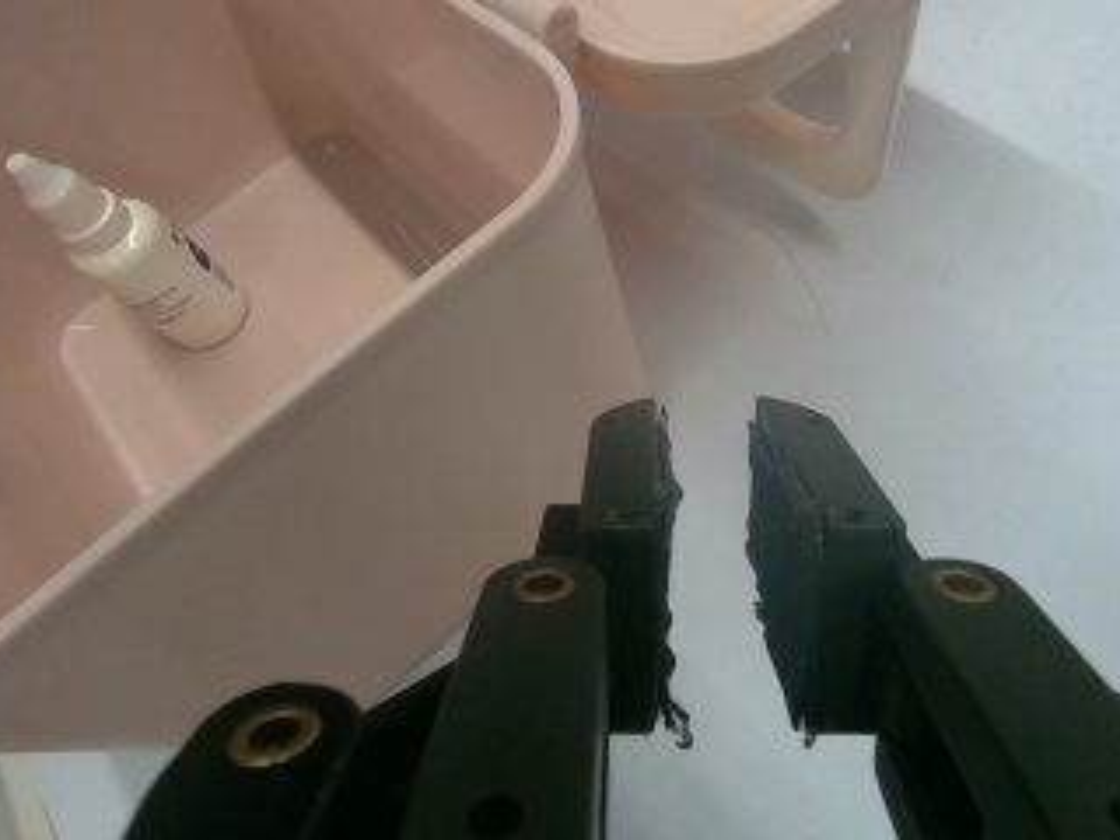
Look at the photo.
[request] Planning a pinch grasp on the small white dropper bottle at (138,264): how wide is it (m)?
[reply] ~0.028 m.
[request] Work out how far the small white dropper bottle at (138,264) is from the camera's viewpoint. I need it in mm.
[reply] ~237 mm.
